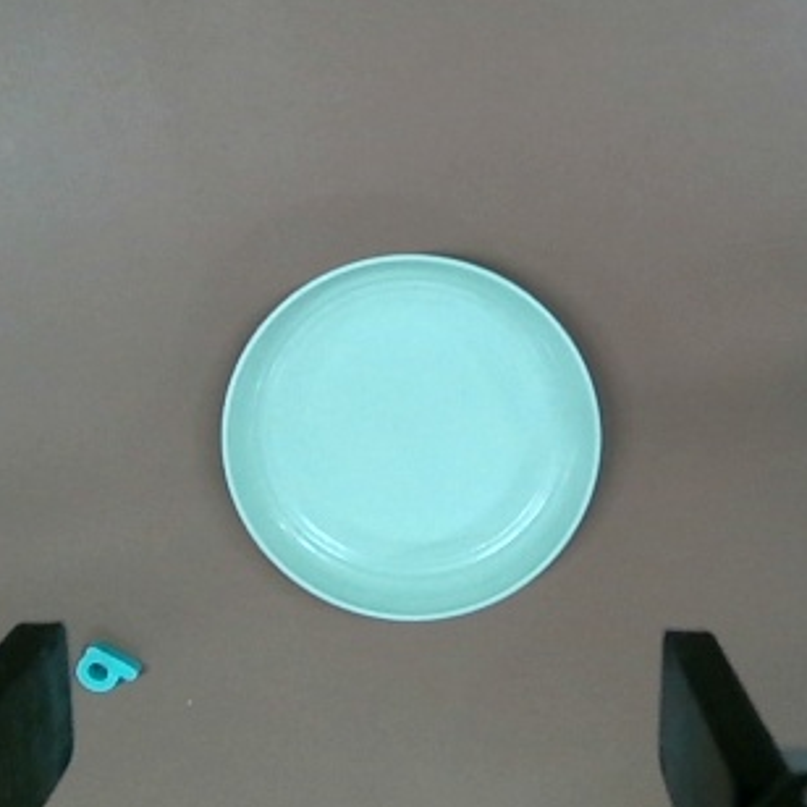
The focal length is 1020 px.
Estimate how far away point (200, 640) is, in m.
0.574
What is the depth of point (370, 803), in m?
0.589
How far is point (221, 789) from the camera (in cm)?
58.9
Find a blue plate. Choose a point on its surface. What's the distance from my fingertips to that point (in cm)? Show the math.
Where the fingertips would meet: at (374, 653), depth ≈ 16.4 cm
Blue plate: at (410, 436), depth ≈ 55.1 cm
Ahead = object depth − fingertip depth = 55.1 − 16.4 = 38.7 cm
Right of the fingertips ≈ -0.6 cm
Down from the fingertips ≈ 2.2 cm
Straight-line distance = √(ahead² + right² + down²) = √(38.7² + (-0.6)² + 2.2²) = 38.8 cm
